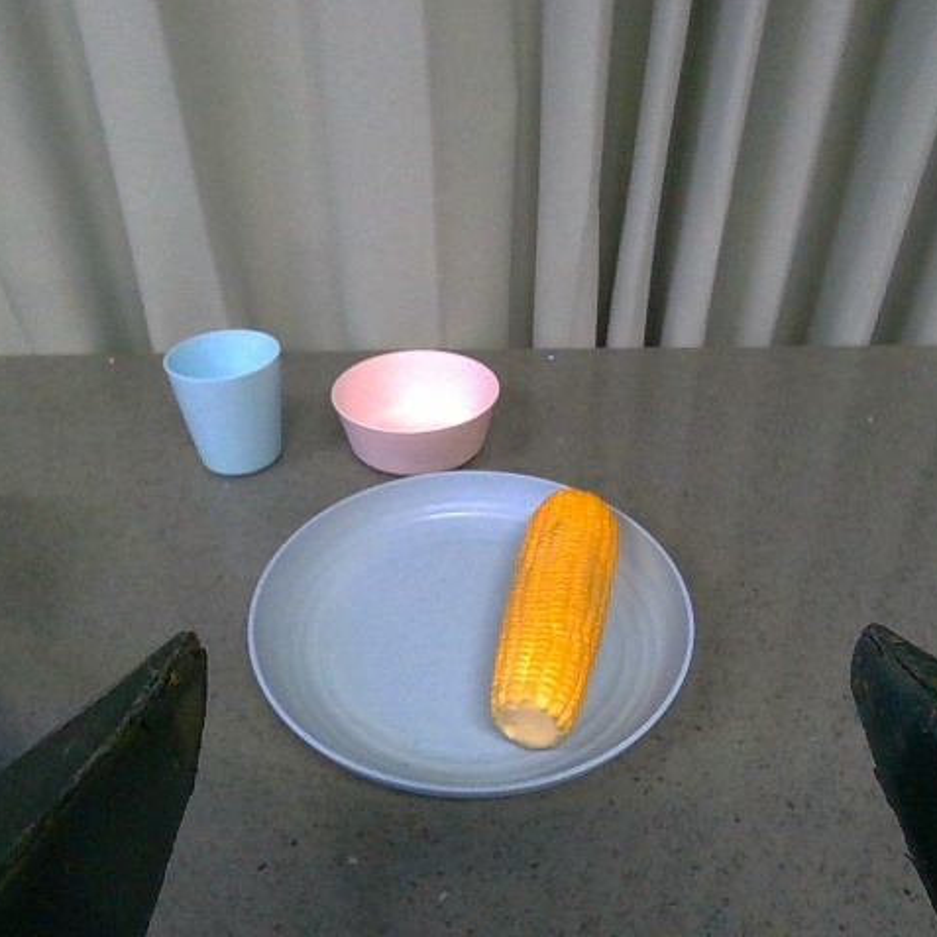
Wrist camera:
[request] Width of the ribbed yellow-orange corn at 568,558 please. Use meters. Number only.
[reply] 0.046
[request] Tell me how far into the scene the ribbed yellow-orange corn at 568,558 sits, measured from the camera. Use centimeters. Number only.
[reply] 39.6
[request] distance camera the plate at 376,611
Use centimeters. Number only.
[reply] 42.9
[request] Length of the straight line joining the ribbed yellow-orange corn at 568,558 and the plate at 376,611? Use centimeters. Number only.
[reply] 11.1
